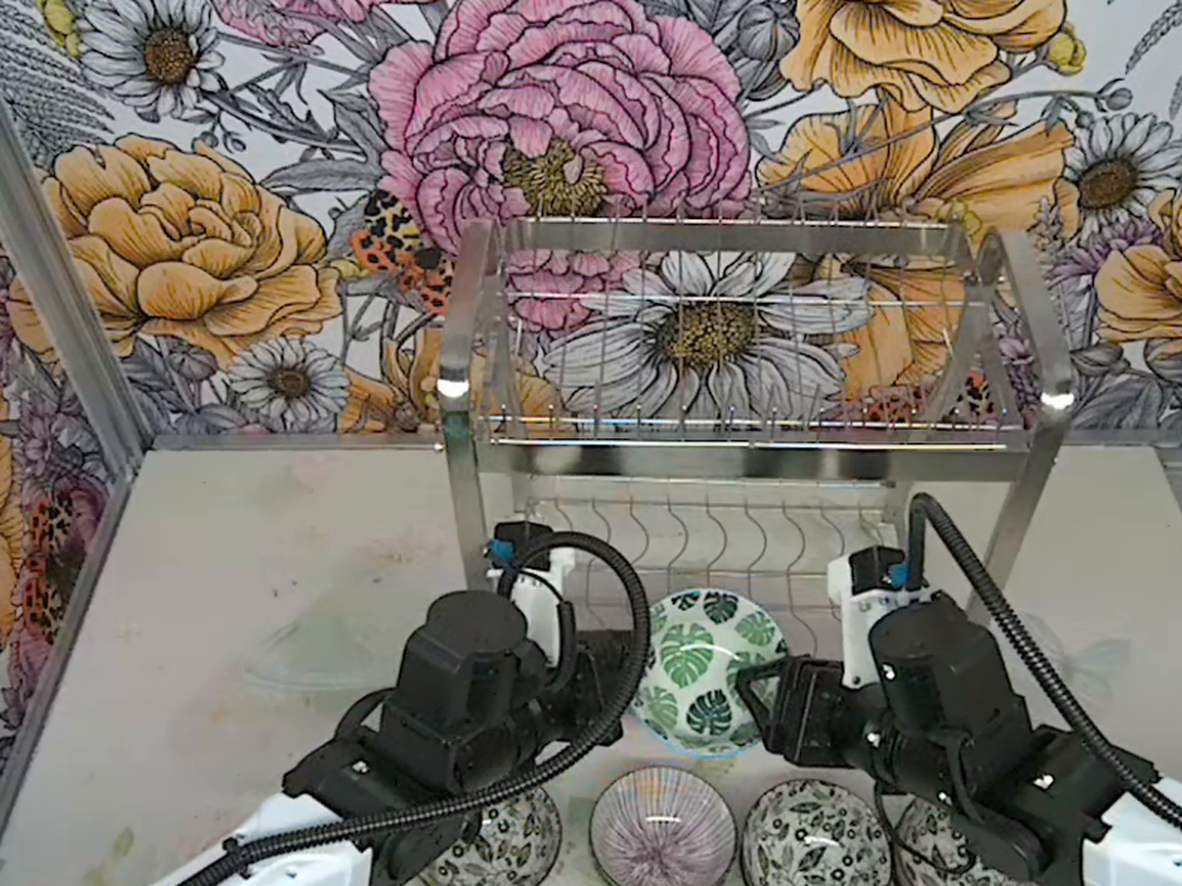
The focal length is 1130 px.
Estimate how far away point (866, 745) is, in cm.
70.1
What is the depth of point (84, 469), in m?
1.173
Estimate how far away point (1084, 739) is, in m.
0.547
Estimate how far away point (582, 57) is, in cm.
94.6
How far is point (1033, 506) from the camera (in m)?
0.774
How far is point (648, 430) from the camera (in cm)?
126.6
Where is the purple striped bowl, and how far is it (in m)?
(661, 837), 0.913 m
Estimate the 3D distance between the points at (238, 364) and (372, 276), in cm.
19.3
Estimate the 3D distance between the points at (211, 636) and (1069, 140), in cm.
90.2
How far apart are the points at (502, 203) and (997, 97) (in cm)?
44.7
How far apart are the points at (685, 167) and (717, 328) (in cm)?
18.6
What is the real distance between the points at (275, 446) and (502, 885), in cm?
59.3
